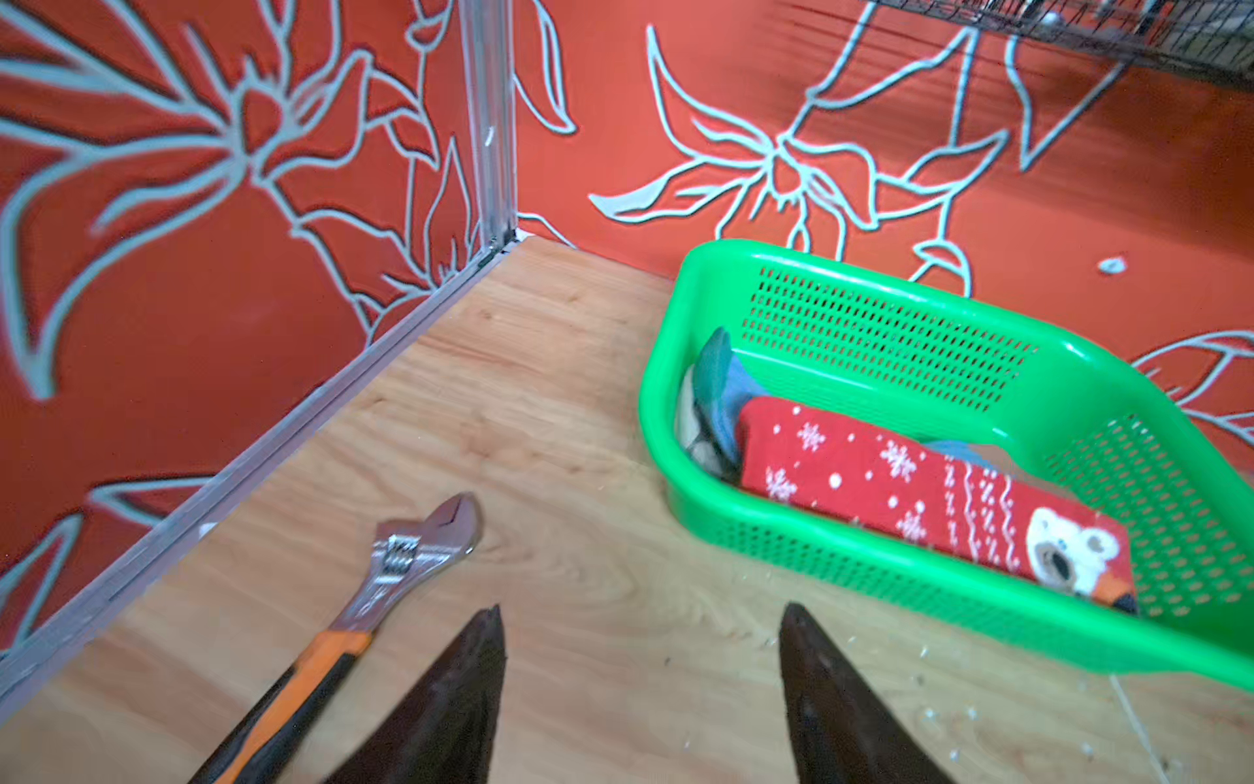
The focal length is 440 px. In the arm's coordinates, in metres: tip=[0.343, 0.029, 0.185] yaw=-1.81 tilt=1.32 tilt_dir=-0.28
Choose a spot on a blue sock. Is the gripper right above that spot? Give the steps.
Blue sock: pixel (720, 381)
Going straight down, the gripper lands at: (578, 777)
Offset right in the picture ≈ 0.070 m
Offset up in the picture ≈ 0.176 m
Picture right, in the arm's axes = (cos(yaw), sin(yaw)) = (cos(-1.81), sin(-1.81)) = (-0.237, -0.972)
Picture up, in the arm's axes = (-sin(yaw), cos(yaw)) = (0.972, -0.237)
Move = offset right * picture right + offset up * picture up = 0.070 * (-0.237, -0.972) + 0.176 * (0.972, -0.237) = (0.154, -0.110) m
New position = tip + move = (0.343, 0.029) + (0.154, -0.110) = (0.497, -0.081) m
Distance to move = sqrt(0.154^2 + (-0.110)^2) = 0.189 m
Lined up (within 0.02 m)? 0.189 >= 0.02, so no
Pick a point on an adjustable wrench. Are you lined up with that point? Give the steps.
Adjustable wrench: pixel (407, 549)
Going straight down, the gripper lands at: (578, 777)
Offset right in the picture ≈ -0.106 m
Offset up in the picture ≈ 0.089 m
Picture right, in the arm's axes = (cos(yaw), sin(yaw)) = (cos(-1.81), sin(-1.81)) = (-0.237, -0.972)
Picture up, in the arm's axes = (-sin(yaw), cos(yaw)) = (0.972, -0.237)
Move = offset right * picture right + offset up * picture up = -0.106 * (-0.237, -0.972) + 0.089 * (0.972, -0.237) = (0.112, 0.082) m
New position = tip + move = (0.343, 0.029) + (0.112, 0.082) = (0.455, 0.111) m
Distance to move = sqrt(0.112^2 + 0.082^2) = 0.139 m
Lined up (within 0.02 m)? 0.139 >= 0.02, so no
